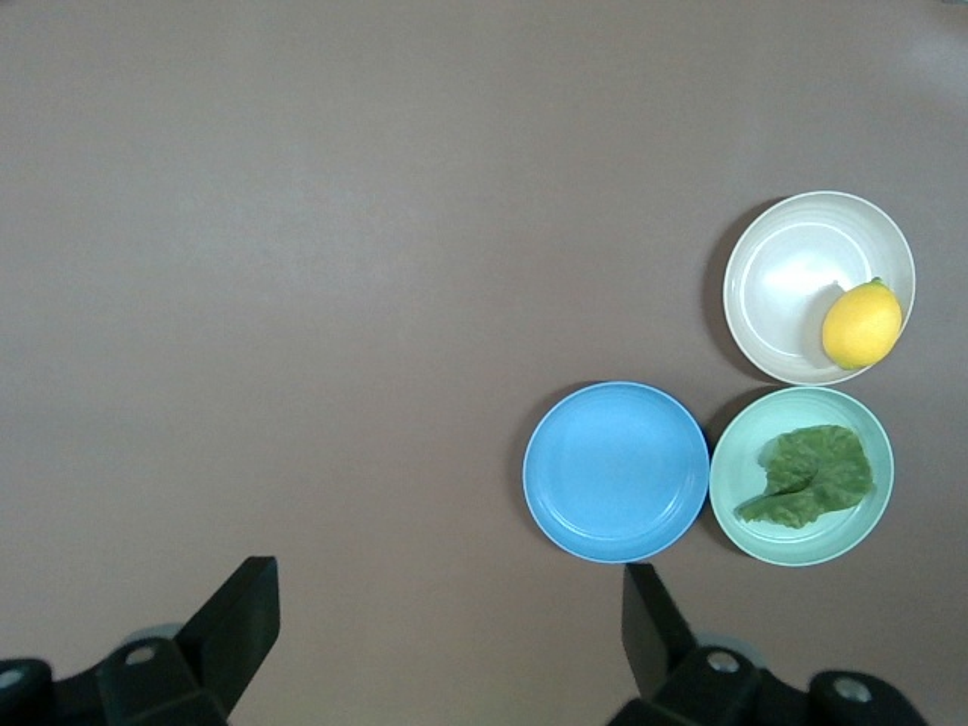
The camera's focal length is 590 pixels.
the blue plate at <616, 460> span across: 8 in
